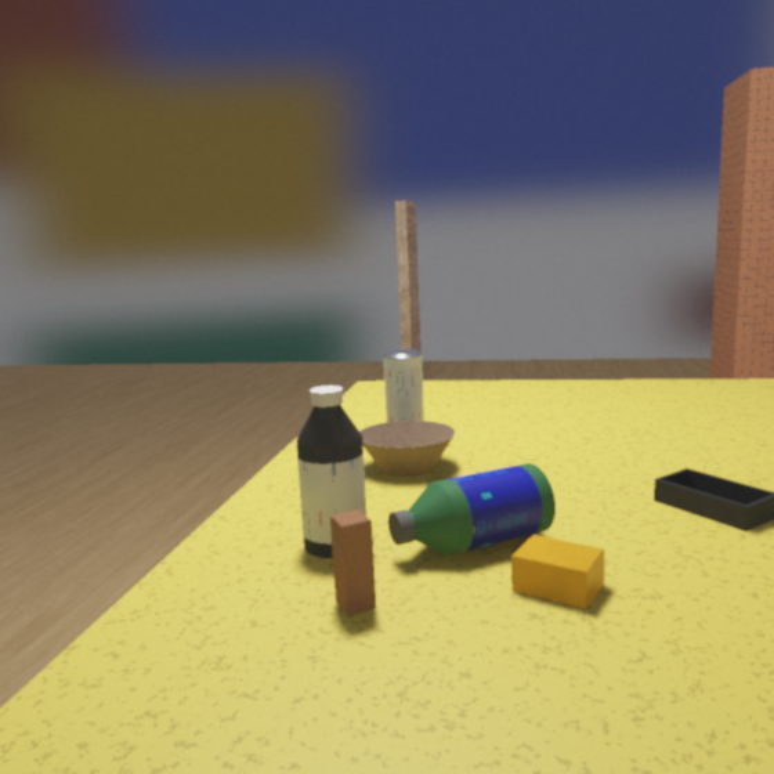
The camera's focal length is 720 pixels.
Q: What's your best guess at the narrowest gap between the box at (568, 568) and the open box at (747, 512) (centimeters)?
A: 18.5
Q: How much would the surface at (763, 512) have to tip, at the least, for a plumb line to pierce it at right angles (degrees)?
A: 90
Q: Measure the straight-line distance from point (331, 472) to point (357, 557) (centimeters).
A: 11.1
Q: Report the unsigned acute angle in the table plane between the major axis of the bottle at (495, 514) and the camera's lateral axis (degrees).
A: 24
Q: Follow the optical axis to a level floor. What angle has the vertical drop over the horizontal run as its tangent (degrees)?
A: 12
